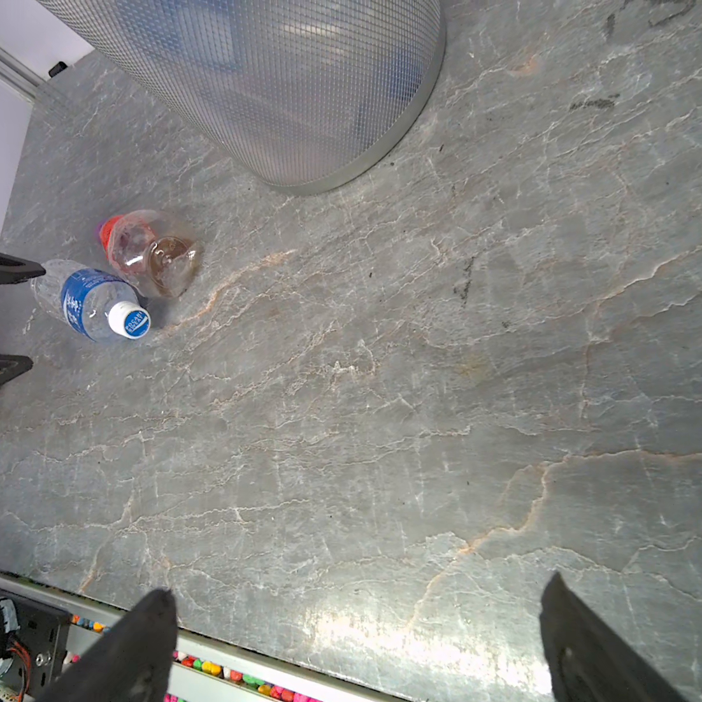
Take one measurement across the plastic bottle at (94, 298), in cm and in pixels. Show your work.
Physical size: about 6.0 cm
Opposite edges: (76, 329), (110, 274)
Size in the image = sqrt((110 - 76)^2 + (329 - 274)^2) = 65 px
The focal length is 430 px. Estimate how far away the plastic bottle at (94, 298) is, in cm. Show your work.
Distance from the camera = focal length * physical size / size in the image = 430 * 6.0 / 65 = 39.7 cm
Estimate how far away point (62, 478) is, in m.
0.471
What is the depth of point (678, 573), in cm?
21.4
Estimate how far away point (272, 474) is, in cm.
34.0
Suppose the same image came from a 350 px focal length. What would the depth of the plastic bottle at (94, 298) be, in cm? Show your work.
Distance from the camera = focal length * physical size / size in the image = 350 * 6.0 / 65 = 32.3 cm
